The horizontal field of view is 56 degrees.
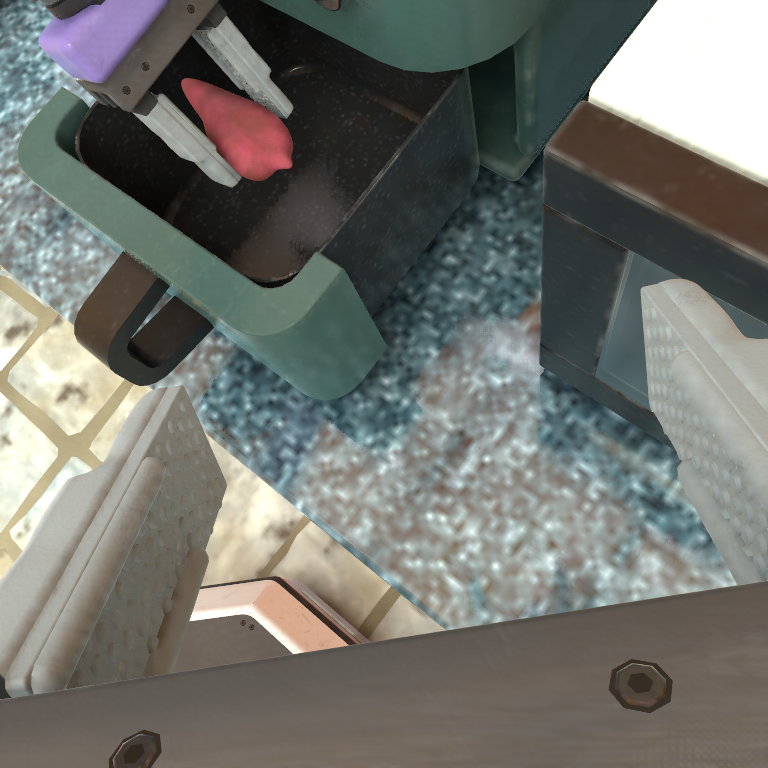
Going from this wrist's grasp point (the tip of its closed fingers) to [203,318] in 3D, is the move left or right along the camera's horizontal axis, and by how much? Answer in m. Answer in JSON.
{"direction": "left", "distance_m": 0.146}

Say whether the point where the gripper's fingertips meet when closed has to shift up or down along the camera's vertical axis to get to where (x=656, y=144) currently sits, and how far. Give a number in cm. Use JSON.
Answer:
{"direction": "up", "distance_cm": 9.5}

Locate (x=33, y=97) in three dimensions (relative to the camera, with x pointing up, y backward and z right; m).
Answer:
(0.300, -0.752, -0.367)

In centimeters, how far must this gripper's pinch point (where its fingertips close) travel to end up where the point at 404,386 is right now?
42.3

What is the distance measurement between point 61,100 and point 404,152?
0.838ft

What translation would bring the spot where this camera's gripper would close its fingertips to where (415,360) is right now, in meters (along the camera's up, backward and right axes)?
(0.021, -0.428, 0.019)

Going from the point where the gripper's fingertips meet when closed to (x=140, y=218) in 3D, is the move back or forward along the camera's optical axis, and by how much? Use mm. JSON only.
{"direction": "forward", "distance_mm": 315}

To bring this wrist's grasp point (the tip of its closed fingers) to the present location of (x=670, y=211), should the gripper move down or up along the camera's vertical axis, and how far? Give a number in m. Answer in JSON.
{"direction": "up", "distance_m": 0.067}

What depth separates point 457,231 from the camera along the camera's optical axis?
60.8cm

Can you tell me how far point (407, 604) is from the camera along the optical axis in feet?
4.264

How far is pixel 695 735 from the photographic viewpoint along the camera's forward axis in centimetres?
5.2

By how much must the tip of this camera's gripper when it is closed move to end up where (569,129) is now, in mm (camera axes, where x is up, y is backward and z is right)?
(105, -136, 68)

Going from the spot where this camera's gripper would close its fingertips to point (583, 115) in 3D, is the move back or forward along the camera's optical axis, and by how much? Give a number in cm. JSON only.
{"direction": "forward", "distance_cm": 13.7}

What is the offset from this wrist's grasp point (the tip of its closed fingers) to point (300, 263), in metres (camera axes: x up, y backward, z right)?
(0.101, -0.439, -0.076)

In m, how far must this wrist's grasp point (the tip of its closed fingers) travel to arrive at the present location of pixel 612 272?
0.219

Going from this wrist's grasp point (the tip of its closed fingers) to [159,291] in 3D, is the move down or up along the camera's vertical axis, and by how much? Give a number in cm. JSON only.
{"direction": "up", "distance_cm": 6.5}

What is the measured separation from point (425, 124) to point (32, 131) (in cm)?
28.1

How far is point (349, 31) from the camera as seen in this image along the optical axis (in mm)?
458

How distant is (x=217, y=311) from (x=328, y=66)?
1.048ft

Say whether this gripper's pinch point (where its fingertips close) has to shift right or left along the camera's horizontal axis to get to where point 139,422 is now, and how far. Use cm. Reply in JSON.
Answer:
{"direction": "left", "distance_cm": 5.5}
